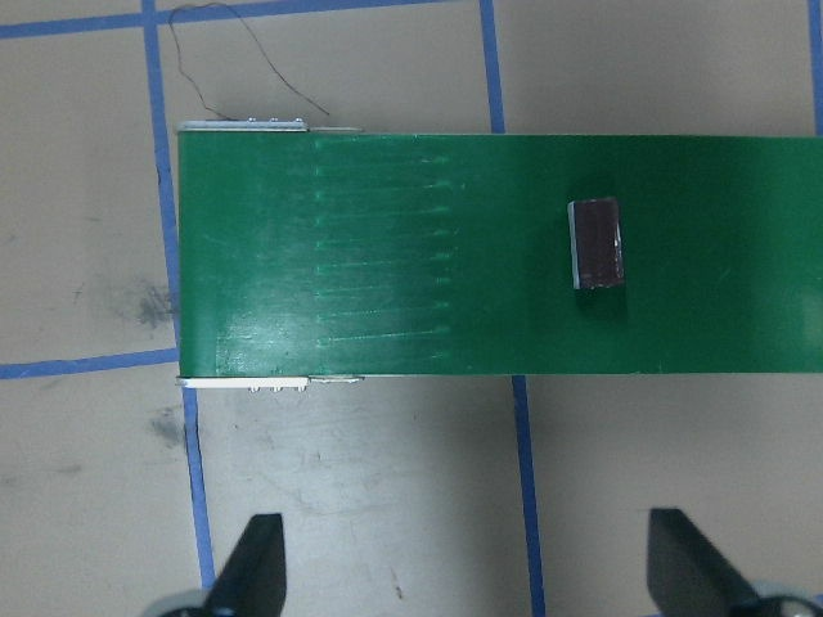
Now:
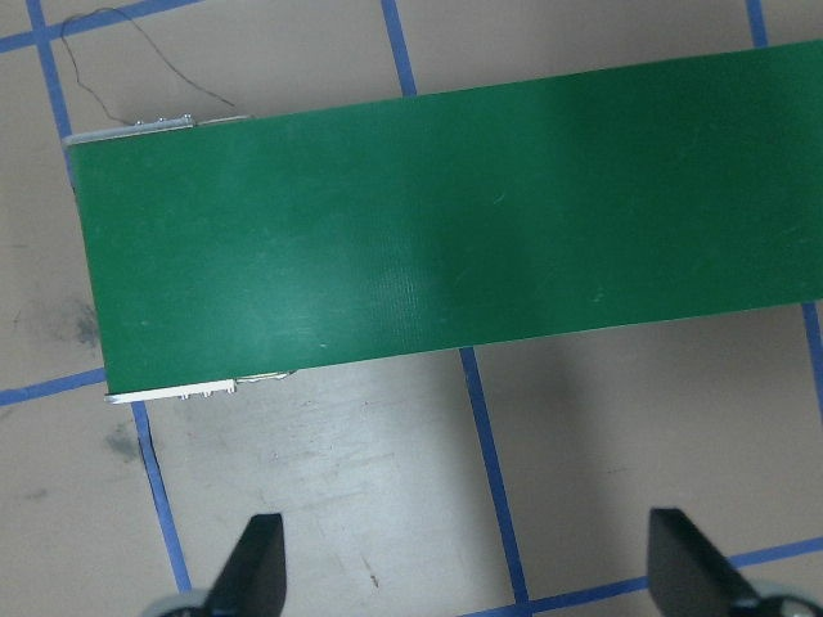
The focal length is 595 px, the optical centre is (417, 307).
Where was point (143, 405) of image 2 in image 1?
[195, 392]
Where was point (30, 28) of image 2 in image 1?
[139, 10]
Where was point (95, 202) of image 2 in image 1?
[197, 189]
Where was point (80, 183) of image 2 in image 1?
[185, 169]
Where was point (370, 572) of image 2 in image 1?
[396, 583]
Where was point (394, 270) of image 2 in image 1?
[477, 294]
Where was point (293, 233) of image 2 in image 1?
[386, 246]
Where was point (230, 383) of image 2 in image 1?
[303, 381]
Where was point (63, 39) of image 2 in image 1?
[171, 25]
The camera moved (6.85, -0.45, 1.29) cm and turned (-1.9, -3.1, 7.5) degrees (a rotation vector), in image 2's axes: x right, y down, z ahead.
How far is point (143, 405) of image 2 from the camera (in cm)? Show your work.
In image 1: (195, 392)
Lens distortion: small
With the camera's turn undone = (195, 392) rotated by (1.9, 3.1, -7.5) degrees = (243, 396)
Shift in x = 243 - 143 = 100 px
Pixels from centre = 243 - 417 = -174 px
Depth = (focal length * move right - pixels from centre * move ahead) / shift = (595 * 6.85 - (-174) * 1.29) / 100 = (4075.75 - (-224.46)) / 100 = 4300.21 / 100 = 43.0 cm
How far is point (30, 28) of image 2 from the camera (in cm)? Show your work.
In image 1: (139, 10)
Lens distortion: small
With the camera's turn undone = (139, 10) rotated by (1.9, 3.1, -7.5) degrees = (136, 30)
Shift in x = 136 - 30 = 106 px
Pixels from centre = 136 - 417 = -281 px
Depth = (focal length * move right - pixels from centre * move ahead) / shift = (595 * 6.85 - (-281) * 1.29) / 106 = (4075.75 - (-362.49)) / 106 = 4438.24 / 106 = 41.9 cm
